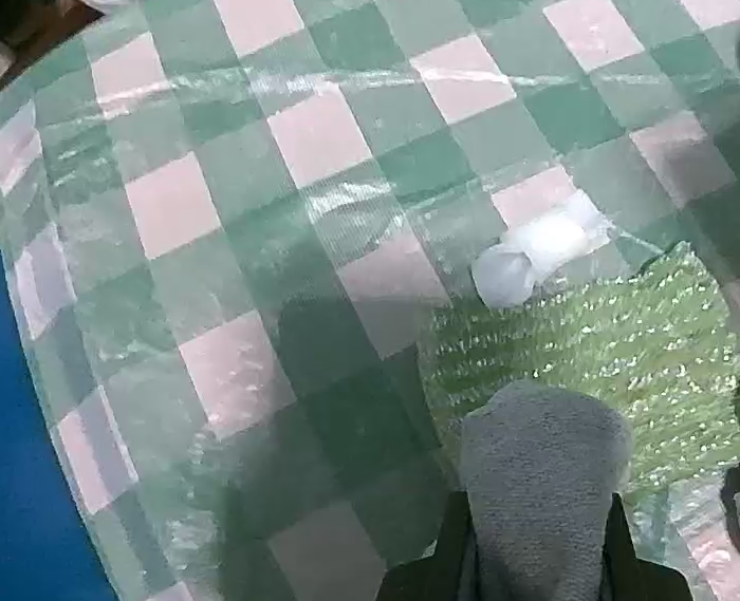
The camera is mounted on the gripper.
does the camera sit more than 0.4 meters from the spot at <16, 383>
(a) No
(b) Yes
a
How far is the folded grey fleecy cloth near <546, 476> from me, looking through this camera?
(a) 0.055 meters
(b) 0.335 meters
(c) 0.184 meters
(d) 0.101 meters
d
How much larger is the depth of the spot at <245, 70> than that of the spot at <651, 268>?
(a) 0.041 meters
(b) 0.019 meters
a
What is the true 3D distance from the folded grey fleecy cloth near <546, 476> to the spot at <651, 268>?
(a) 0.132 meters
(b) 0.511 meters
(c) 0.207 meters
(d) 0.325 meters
a
